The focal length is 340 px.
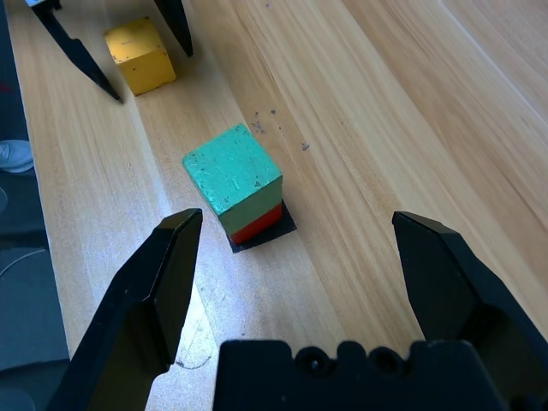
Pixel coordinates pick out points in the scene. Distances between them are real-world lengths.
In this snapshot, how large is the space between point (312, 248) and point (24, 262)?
43.46 inches

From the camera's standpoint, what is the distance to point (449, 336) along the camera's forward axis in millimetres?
90

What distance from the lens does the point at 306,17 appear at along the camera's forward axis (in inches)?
13.30

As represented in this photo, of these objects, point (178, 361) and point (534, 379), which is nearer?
point (534, 379)

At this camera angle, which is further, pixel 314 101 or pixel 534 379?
pixel 314 101

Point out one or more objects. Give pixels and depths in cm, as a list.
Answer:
- green block (233, 179): 18.2 cm
- red block (256, 224): 23.0 cm

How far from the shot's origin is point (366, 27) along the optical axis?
0.331 meters

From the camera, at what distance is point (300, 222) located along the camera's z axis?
256 millimetres

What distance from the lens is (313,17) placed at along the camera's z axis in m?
0.338

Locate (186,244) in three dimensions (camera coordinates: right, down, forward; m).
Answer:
(-0.026, 0.013, 0.108)

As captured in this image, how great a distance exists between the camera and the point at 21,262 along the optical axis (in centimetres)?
101.8

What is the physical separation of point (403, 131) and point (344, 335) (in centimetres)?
17.4

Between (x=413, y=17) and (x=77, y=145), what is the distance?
1.113 ft

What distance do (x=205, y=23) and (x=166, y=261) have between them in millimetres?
319

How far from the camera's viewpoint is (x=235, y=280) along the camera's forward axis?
0.786 ft

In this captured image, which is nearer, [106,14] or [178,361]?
[178,361]

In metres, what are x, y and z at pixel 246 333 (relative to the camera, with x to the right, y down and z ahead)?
(-0.015, 0.086, 0.225)

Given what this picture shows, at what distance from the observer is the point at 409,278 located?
0.381 feet
